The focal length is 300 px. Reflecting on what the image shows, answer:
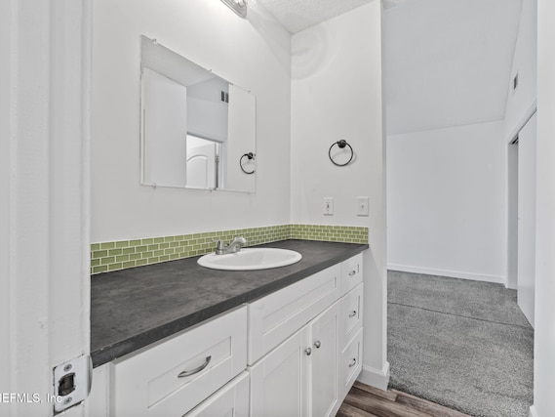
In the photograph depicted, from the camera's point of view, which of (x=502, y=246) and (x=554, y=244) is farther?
(x=502, y=246)

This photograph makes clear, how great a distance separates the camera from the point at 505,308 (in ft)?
10.2

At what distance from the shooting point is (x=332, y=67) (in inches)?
82.6

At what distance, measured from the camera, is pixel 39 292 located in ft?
1.05

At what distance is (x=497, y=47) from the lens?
318cm

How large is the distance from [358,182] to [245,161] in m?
0.76

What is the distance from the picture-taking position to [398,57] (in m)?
3.38

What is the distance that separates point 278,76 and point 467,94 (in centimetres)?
287

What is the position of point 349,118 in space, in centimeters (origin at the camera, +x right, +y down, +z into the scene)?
(48, -61, 202)

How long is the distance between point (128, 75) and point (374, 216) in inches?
61.1

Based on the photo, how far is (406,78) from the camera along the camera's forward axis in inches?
144

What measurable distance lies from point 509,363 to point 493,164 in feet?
9.51

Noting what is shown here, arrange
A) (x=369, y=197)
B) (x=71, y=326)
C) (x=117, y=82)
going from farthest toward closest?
(x=369, y=197) → (x=117, y=82) → (x=71, y=326)

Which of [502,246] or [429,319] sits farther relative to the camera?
[502,246]

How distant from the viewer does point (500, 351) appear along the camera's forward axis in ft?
7.33

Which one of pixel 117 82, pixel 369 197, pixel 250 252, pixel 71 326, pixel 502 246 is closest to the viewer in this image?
pixel 71 326

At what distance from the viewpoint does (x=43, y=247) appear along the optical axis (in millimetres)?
322

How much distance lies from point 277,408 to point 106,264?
2.70ft

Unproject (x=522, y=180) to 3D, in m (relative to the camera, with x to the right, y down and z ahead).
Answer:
(2.39, -0.28, 2.99)

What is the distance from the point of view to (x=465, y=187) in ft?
13.9

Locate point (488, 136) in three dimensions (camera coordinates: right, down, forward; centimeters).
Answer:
(284, -98, 411)

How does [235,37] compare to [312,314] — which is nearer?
[312,314]

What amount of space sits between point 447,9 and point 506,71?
133cm
